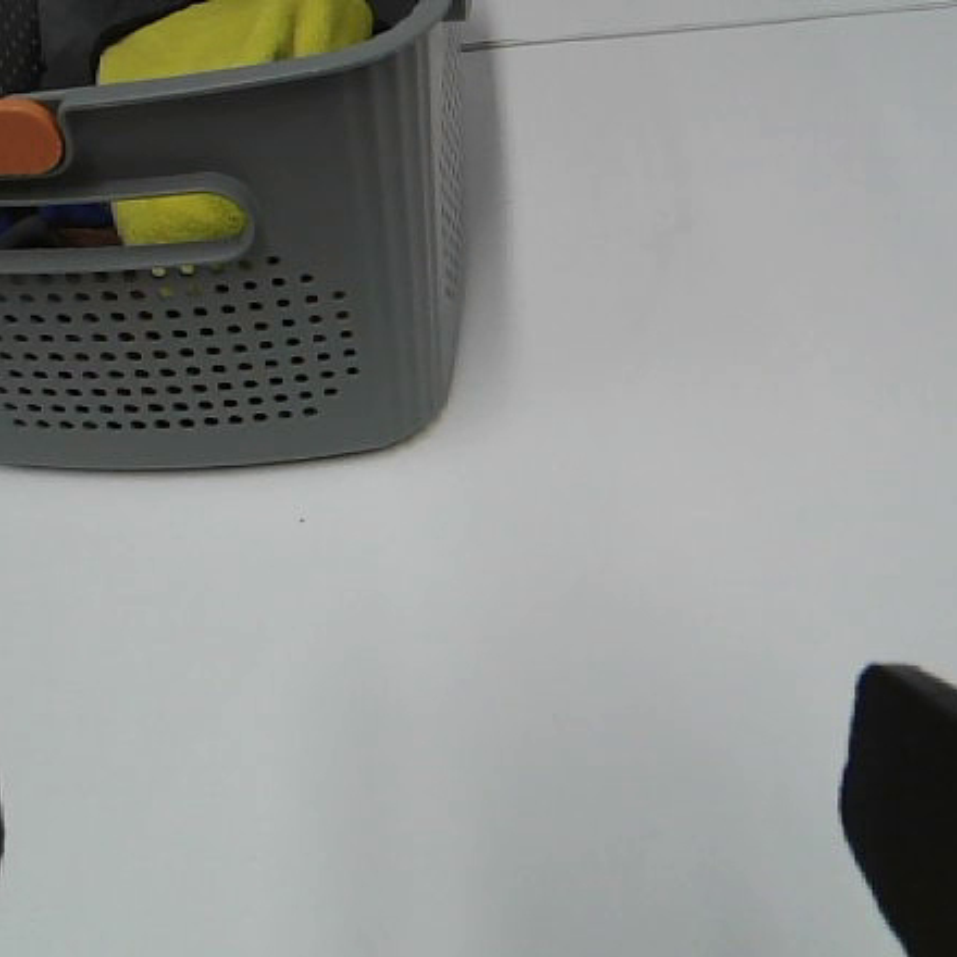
would 9 in of forward travel leave the gripper short of the yellow cloth @ x=229, y=46 yes
How far sideways must you move the gripper to be aligned with the grey perforated basket @ x=185, y=327? (in inches) left by 3.1
how far do the fingers have to go forward to get to the grey perforated basket @ x=185, y=327
(in inches) Just the number. 11.3
To aim at the yellow cloth @ x=229, y=46, where should the TCP go, across and up or down? (in inches) left by 2.9, then up by 3.1
